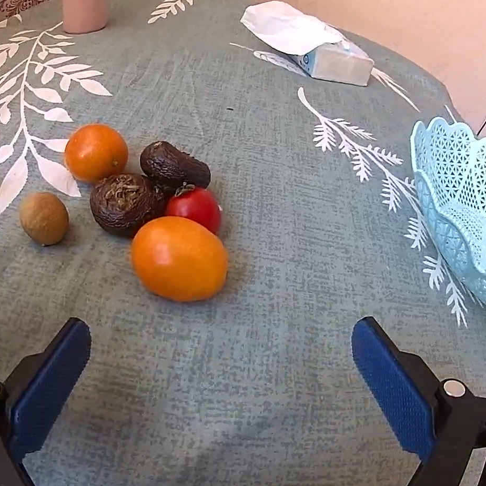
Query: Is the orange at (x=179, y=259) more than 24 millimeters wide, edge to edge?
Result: yes
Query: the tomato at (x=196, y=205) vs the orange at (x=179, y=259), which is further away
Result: tomato
